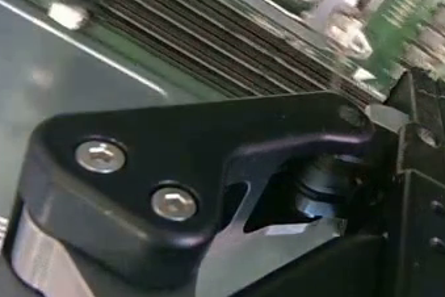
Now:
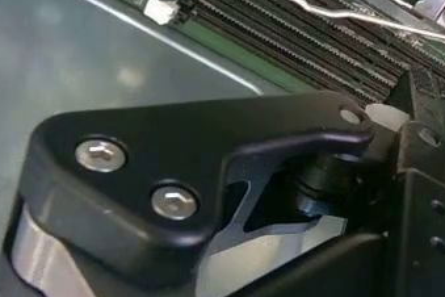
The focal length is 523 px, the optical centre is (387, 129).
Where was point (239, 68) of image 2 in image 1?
[147, 72]
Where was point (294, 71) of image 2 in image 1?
[199, 76]
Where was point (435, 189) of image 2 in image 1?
on the gripper
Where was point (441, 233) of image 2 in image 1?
on the gripper
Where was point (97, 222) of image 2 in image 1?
on the gripper
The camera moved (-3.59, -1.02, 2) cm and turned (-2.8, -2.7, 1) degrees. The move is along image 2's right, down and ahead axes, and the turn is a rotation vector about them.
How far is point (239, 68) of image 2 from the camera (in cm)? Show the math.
In image 1: (147, 72)
Lens distortion: small
Corrected for the turn = (147, 72) rotated by (2.8, 2.7, -1) degrees = (174, 51)
Disparity in x = 174 - 239 = -65 px
Pixels from centre = 174 - 387 = -213 px
Depth = (focal length · move right - pixels from centre · move ahead) / disparity = (523 · (-3.59) - (-213) · 2) / (-65) = (-1877.57 - (-426)) / (-65) = -1451.57 / (-65) = 22.3 cm
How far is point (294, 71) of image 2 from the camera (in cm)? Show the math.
In image 1: (199, 76)
Lens distortion: small
Corrected for the turn = (199, 76) rotated by (2.8, 2.7, -1) degrees = (224, 54)
Disparity in x = 224 - 294 = -70 px
Pixels from centre = 224 - 387 = -163 px
Depth = (focal length · move right - pixels from centre · move ahead) / disparity = (523 · (-3.59) - (-163) · 2) / (-70) = (-1877.57 - (-326)) / (-70) = -1551.57 / (-70) = 22.2 cm
